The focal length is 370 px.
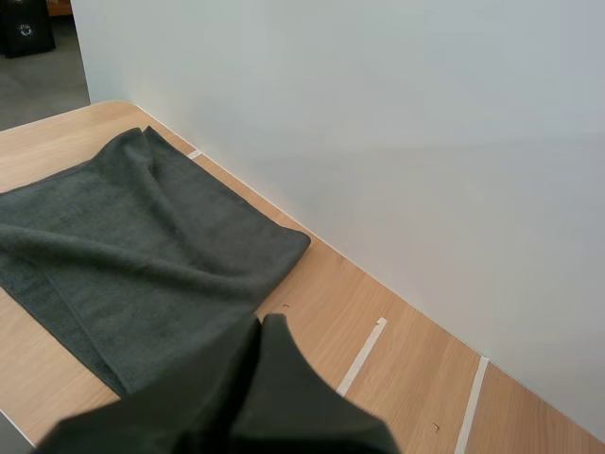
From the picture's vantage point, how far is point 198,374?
7.2cm

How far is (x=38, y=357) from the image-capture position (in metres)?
0.397

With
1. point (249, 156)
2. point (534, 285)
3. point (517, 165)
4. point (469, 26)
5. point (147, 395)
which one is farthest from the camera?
point (249, 156)

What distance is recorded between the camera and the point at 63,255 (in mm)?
473

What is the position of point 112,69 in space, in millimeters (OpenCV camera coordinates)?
(-384, -318, 716)

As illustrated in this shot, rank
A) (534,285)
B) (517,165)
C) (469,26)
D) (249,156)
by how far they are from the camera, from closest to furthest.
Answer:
(469,26)
(517,165)
(534,285)
(249,156)

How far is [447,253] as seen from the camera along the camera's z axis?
0.511 m

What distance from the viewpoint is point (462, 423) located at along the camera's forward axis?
491mm

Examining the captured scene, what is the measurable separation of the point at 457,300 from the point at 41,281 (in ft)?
1.843

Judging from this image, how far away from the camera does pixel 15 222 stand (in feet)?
1.610

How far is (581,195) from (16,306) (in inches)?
25.23

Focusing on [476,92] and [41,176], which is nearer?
[476,92]

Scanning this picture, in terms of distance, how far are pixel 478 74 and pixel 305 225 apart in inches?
14.01

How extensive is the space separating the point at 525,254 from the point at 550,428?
0.910ft

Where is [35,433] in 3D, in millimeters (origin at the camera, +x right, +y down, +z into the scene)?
(-264, 198, 354)

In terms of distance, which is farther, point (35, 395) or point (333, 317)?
point (333, 317)

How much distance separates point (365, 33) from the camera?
1.364 ft

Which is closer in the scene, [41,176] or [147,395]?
[147,395]

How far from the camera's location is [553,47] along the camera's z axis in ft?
1.084

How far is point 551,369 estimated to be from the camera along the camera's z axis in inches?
20.26

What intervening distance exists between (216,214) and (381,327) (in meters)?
0.316

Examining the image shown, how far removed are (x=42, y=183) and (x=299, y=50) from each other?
425mm

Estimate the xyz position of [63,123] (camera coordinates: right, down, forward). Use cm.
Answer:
(-42.8, -18.9, 64.0)
